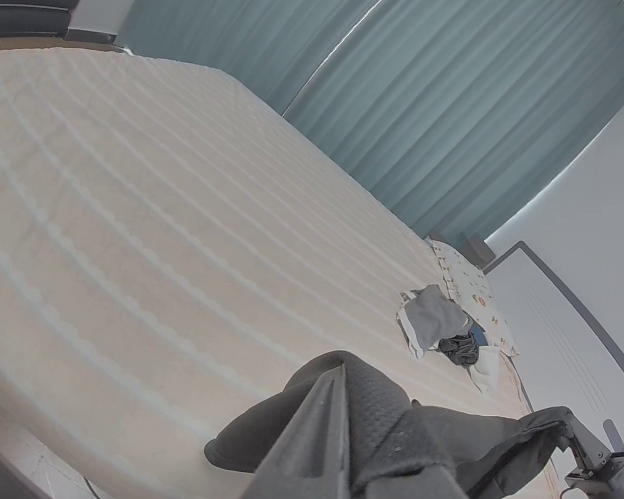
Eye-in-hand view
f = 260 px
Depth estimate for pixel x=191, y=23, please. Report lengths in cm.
143.4 cm from the camera.
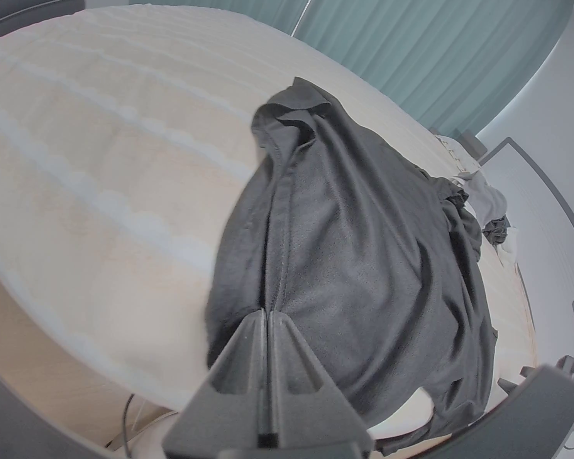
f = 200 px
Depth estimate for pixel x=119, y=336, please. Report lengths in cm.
6.9 cm from the camera.
